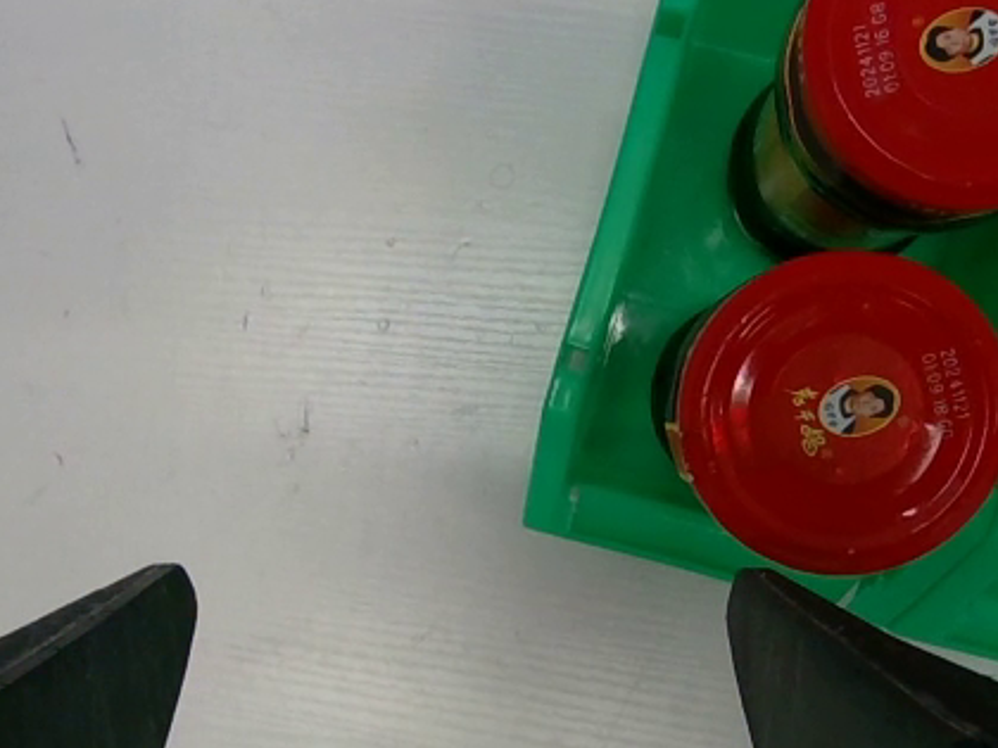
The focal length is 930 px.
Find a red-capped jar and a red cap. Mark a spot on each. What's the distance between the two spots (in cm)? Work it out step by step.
Red-capped jar: at (970, 51), depth ≈ 17.5 cm
Red cap: at (844, 388), depth ≈ 18.4 cm
Difference across the image ≈ 6.7 cm
Depth difference = 18.4 - 17.5 = 0.9 cm
Straight-line distance = sqrt(difference across the image^2 + depth difference^2) = sqrt(6.7^2 + 0.9^2) = 6.8 cm
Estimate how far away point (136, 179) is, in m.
0.334
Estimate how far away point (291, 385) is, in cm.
33.6
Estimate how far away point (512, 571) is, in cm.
33.4
